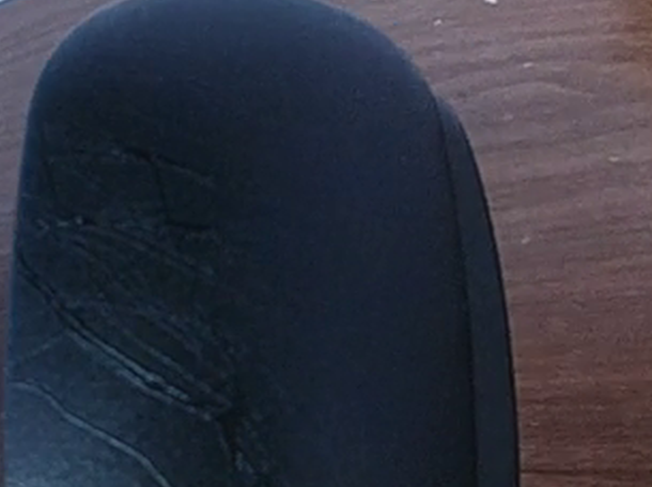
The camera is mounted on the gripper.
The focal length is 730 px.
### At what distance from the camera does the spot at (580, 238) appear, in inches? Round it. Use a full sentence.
The spot at (580, 238) sits 11 in from the camera.

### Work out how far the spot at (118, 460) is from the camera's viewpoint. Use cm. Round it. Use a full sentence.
Looking through the camera, the spot at (118, 460) is about 7 cm away.

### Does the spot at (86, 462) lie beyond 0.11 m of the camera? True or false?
False

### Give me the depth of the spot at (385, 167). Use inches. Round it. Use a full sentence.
From the lens, the spot at (385, 167) is about 4 in away.

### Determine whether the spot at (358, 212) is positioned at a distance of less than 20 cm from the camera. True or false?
True

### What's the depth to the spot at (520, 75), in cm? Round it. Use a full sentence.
The distance between the lens and the spot at (520, 75) is 34 cm.

